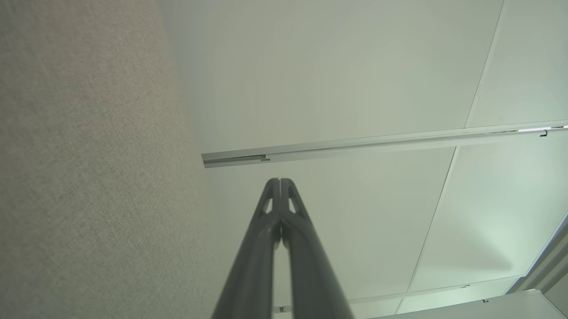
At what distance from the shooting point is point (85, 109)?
16.1 centimetres

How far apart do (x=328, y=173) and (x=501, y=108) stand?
1.888 feet

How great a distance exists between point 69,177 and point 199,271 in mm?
273

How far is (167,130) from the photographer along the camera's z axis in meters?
0.295

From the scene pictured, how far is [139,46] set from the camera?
0.790 feet

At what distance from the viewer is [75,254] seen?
14.3 cm

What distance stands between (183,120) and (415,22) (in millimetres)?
603

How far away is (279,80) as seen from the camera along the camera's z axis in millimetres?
570

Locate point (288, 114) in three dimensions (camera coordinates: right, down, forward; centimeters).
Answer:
(1.0, -15.5, 60.8)

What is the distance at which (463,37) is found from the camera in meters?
0.548

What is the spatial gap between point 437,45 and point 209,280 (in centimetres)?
78.0

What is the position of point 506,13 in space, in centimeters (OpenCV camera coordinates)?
(58.9, -41.4, 52.9)

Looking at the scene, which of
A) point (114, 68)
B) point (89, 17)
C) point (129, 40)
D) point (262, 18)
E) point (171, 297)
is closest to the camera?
point (89, 17)

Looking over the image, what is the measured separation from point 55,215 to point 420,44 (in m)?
0.746

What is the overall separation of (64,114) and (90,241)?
0.306 feet

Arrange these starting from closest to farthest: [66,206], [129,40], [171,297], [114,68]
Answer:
1. [66,206]
2. [114,68]
3. [129,40]
4. [171,297]

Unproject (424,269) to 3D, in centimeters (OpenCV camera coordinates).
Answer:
(67.0, 47.9, 101.2)

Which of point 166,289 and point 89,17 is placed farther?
point 166,289

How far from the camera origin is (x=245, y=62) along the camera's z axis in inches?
21.77

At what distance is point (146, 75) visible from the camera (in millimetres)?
251

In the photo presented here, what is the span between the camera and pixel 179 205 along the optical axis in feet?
1.010

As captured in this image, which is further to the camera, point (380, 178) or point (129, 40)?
point (380, 178)

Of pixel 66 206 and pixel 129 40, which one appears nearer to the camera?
pixel 66 206
